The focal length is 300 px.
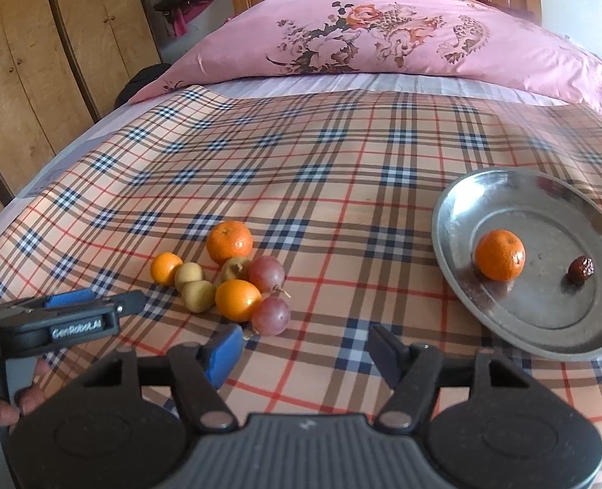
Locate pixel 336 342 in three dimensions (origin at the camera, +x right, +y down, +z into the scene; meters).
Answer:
(0.024, 0.066, 0.199)

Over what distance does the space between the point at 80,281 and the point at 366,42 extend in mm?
761

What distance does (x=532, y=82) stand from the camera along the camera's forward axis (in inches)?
20.67

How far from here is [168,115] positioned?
0.575 meters

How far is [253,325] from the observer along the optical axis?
205 mm

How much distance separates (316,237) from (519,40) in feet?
2.796

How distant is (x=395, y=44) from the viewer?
0.601 metres

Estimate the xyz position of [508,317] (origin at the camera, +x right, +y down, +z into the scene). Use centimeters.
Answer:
(15.4, 5.2, 18.2)

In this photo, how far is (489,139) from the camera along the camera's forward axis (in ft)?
1.105

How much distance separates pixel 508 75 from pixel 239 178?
2.311 ft

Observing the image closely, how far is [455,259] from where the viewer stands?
8.68 inches

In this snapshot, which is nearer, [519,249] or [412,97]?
[519,249]

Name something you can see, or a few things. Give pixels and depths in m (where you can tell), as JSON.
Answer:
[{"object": "dark date", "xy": [581, 270]}, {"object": "pink floral pillow", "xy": [390, 43], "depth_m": 0.604}, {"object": "steel plate", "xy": [464, 202], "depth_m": 0.252}]

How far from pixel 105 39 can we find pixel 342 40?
6.068ft

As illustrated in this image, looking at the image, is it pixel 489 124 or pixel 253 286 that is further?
pixel 489 124

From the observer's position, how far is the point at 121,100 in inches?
63.85

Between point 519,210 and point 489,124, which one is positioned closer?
point 519,210

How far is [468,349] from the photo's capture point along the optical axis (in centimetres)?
17.4
